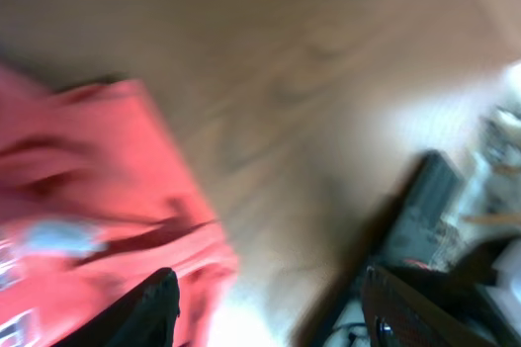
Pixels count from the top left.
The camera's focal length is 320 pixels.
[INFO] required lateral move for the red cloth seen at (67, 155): Left
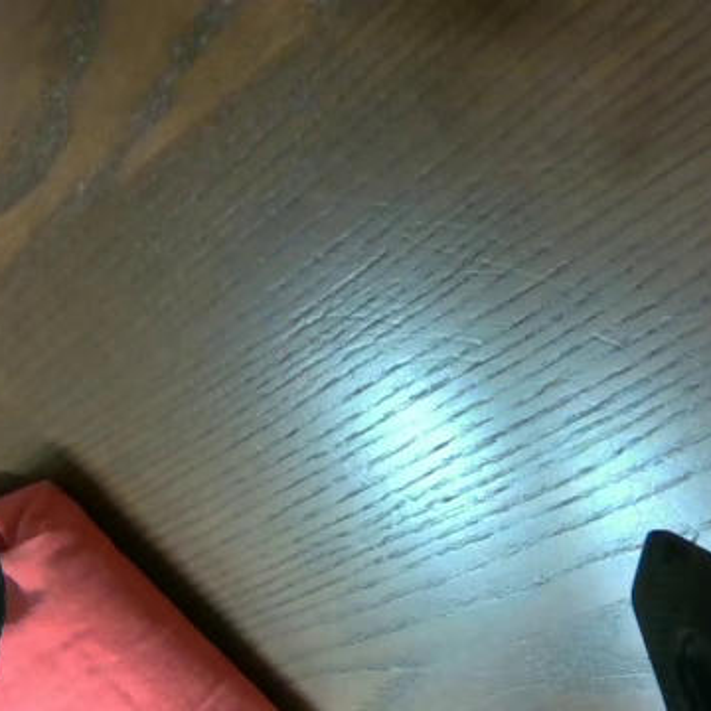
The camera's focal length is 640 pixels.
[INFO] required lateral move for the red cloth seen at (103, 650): Left
